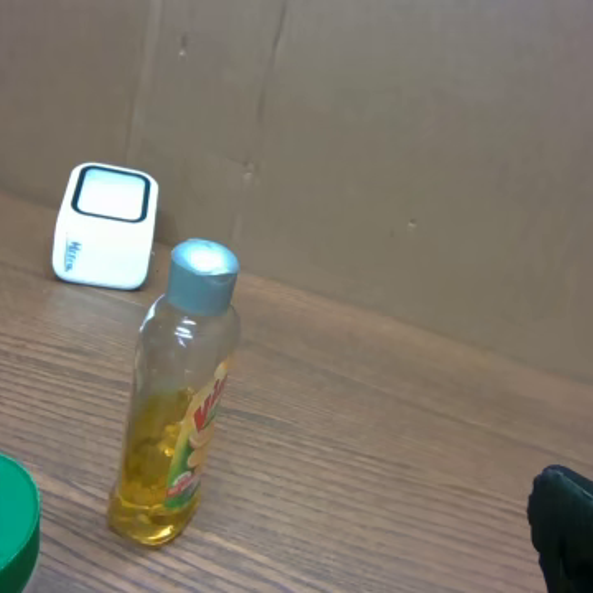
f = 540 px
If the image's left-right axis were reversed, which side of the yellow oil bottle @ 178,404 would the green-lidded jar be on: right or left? right
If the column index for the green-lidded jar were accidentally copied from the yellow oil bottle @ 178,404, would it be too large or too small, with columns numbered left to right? too large
